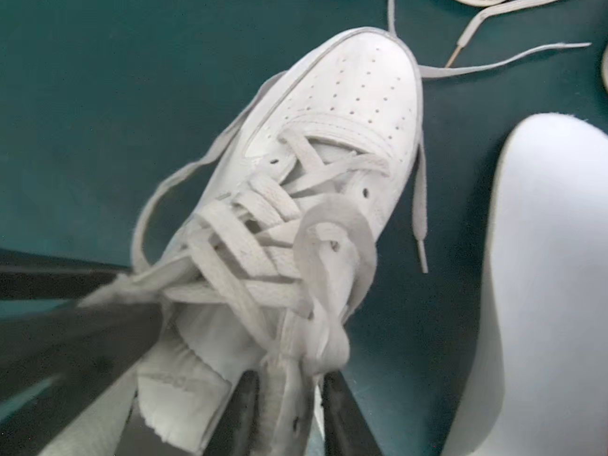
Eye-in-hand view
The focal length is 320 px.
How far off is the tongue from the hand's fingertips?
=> 1.6 inches.
